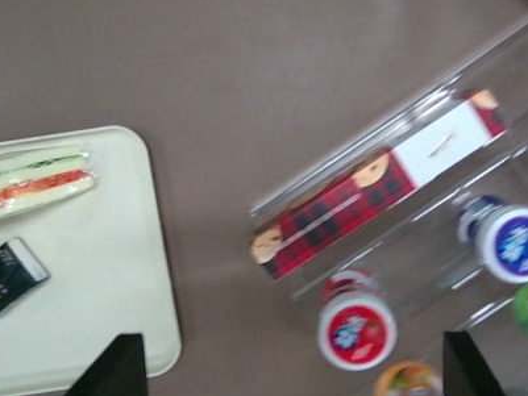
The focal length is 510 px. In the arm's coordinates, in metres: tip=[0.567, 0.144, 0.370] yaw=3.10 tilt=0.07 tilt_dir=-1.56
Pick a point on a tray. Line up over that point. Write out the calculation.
Tray: pixel (148, 282)
Where the gripper would land: (322, 209)
Offset right in the image: about -0.188 m
Offset up in the image: about -0.089 m
Image right, in the arm's axes = (cos(yaw), sin(yaw)) = (cos(3.10), sin(3.10)) = (-0.999, 0.042)
Image up, in the arm's axes = (-sin(yaw), cos(yaw)) = (-0.042, -0.999)
Move = offset right * image right + offset up * image up = -0.188 * (-0.999, 0.042) + (-0.089) * (-0.042, -0.999) = (0.192, 0.081) m
Goal = tip + move = (0.567, 0.144) + (0.192, 0.081) = (0.759, 0.225) m
Length of the move = sqrt(0.192^2 + 0.081^2) = 0.208 m
Lined up before the move (within 0.02 m)? 0.208 >= 0.02, so no
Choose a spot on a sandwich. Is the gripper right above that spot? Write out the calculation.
Sandwich: pixel (3, 188)
Where the gripper would land: (322, 209)
Offset right in the image: about -0.292 m
Offset up in the image: about 0.020 m
Image right, in the arm's axes = (cos(yaw), sin(yaw)) = (cos(3.10), sin(3.10)) = (-0.999, 0.042)
Image up, in the arm's axes = (-sin(yaw), cos(yaw)) = (-0.042, -0.999)
Move = offset right * image right + offset up * image up = -0.292 * (-0.999, 0.042) + 0.020 * (-0.042, -0.999) = (0.291, -0.032) m
Goal = tip + move = (0.567, 0.144) + (0.291, -0.032) = (0.858, 0.112) m
Length of the move = sqrt(0.291^2 + (-0.032)^2) = 0.293 m
Lined up (within 0.02 m)? 0.293 >= 0.02, so no
